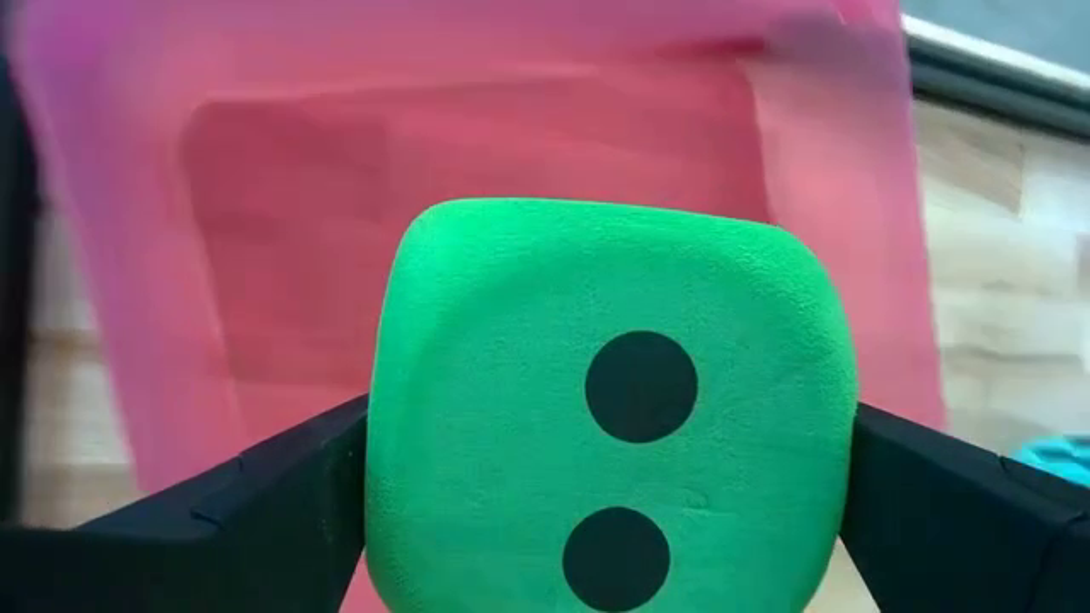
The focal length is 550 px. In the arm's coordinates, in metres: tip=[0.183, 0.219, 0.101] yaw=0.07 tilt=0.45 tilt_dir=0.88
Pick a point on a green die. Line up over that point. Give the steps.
Green die: pixel (608, 452)
Going straight down, the gripper lands at: (600, 407)
Error right in the image: about -0.010 m
Error up in the image: about 0.000 m
Image right, in the arm's axes = (cos(yaw), sin(yaw)) = (cos(0.07), sin(0.07)) = (0.998, 0.070)
Image up, in the arm's axes = (-sin(yaw), cos(yaw)) = (-0.070, 0.998)
Move = error right * image right + error up * image up = -0.010 * (0.998, 0.070) + 0.000 * (-0.070, 0.998) = (-0.010, -0.001) m
New position = tip + move = (0.183, 0.219) + (-0.010, -0.001) = (0.173, 0.218) m
Distance to move = sqrt((-0.010)^2 + (-0.001)^2) = 0.010 m
Lined up before moving (within 0.02 m)? 0.010 < 0.02, so yes
